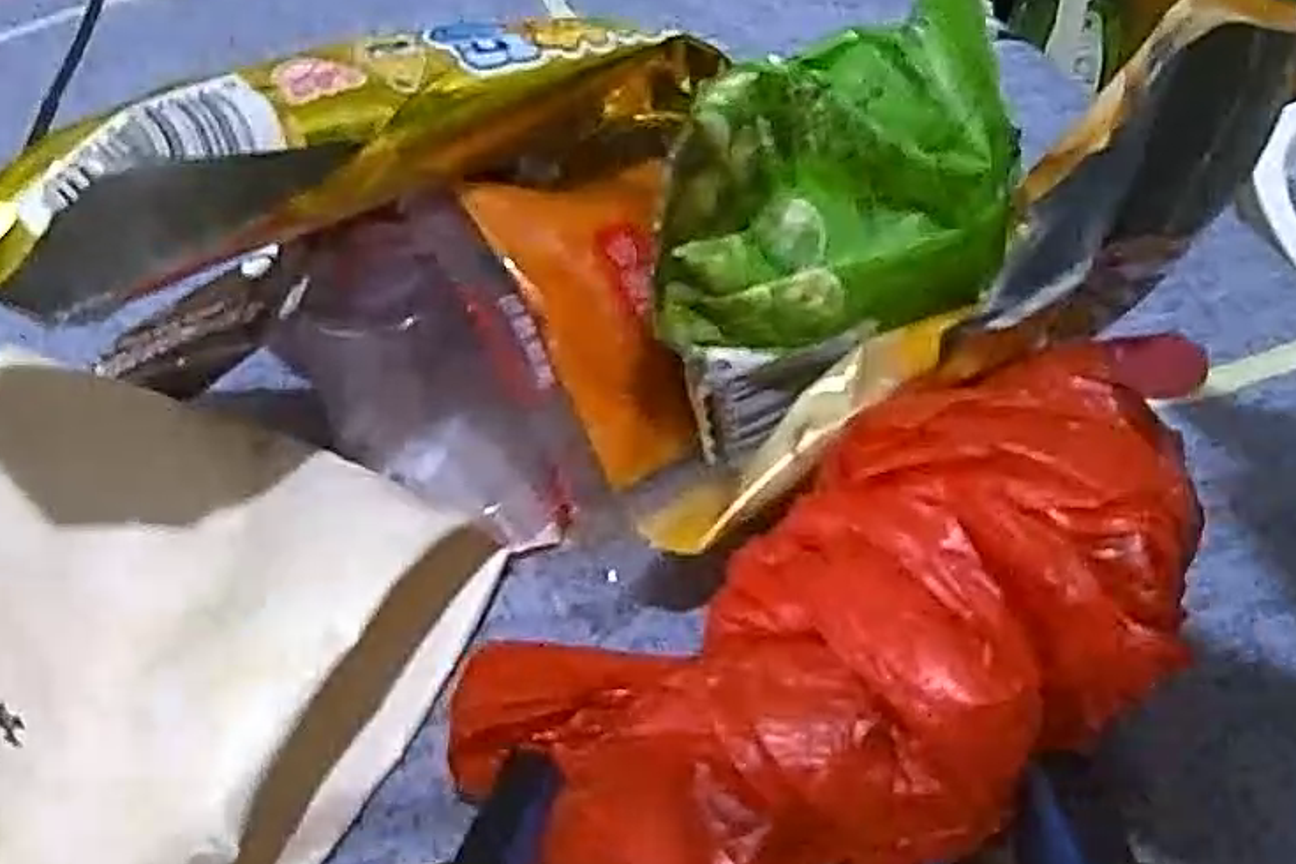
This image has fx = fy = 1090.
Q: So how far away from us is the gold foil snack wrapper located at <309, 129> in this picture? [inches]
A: 4.0 inches
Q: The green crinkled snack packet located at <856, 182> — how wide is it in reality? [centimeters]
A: 3.7 centimeters
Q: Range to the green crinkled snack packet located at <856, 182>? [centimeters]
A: 12.9 centimeters
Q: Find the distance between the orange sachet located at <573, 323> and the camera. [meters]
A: 0.132 meters
